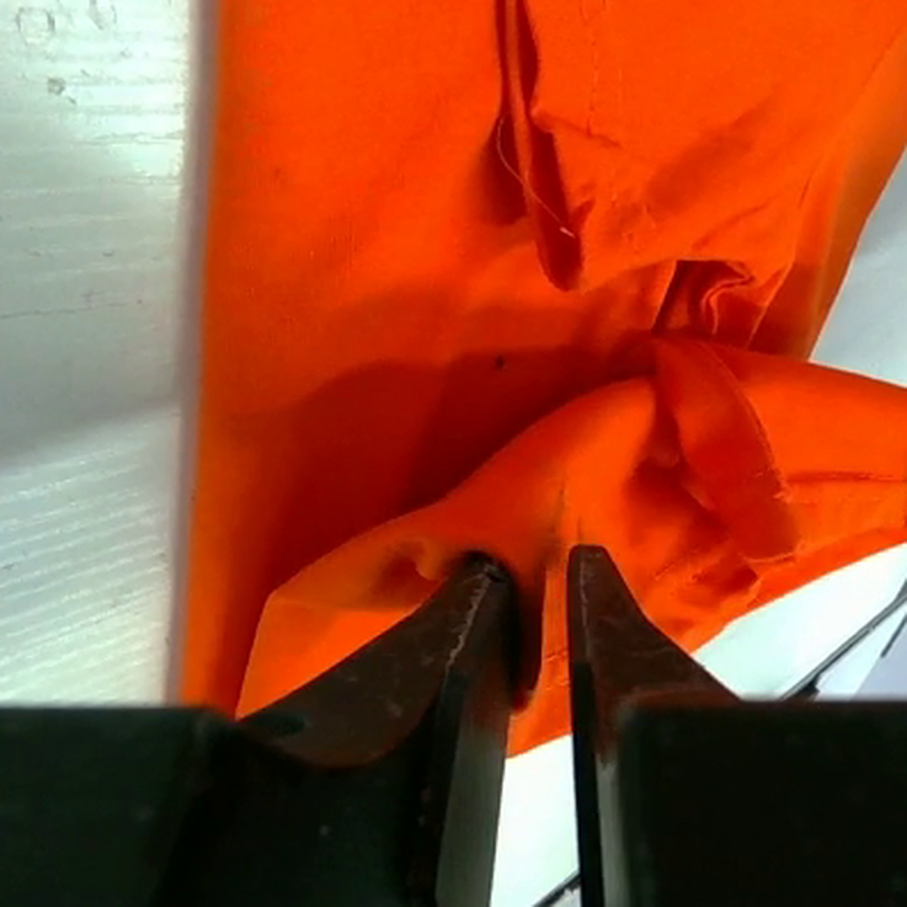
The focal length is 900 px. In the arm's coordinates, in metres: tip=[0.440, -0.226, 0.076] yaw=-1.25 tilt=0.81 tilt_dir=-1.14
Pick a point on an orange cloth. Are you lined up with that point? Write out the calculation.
Orange cloth: pixel (549, 149)
Going straight down, the gripper lands at: (486, 518)
Offset right in the picture: about 0.043 m
Offset up in the picture: about 0.044 m
Picture right, in the arm's axes = (cos(yaw), sin(yaw)) = (cos(-1.25), sin(-1.25)) = (0.315, -0.949)
Picture up, in the arm's axes = (-sin(yaw), cos(yaw)) = (0.949, 0.315)
Move = offset right * picture right + offset up * picture up = 0.043 * (0.315, -0.949) + 0.044 * (0.949, 0.315) = (0.055, -0.027) m
New position = tip + move = (0.440, -0.226) + (0.055, -0.027) = (0.495, -0.253) m
Distance to move = sqrt(0.055^2 + (-0.027)^2) = 0.061 m
Lined up (within 0.02 m)? 0.061 >= 0.02, so no
